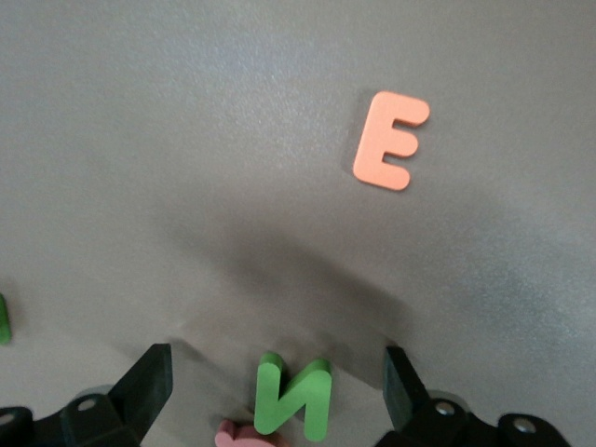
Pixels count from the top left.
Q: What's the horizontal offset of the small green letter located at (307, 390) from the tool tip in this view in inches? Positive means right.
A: +0.5
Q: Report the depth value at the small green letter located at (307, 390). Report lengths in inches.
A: 5.6
